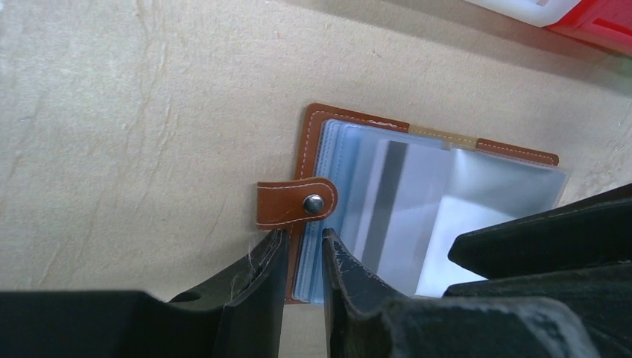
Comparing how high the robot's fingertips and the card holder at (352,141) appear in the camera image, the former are lower.
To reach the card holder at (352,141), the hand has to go right.
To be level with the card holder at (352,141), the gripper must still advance 4 cm.
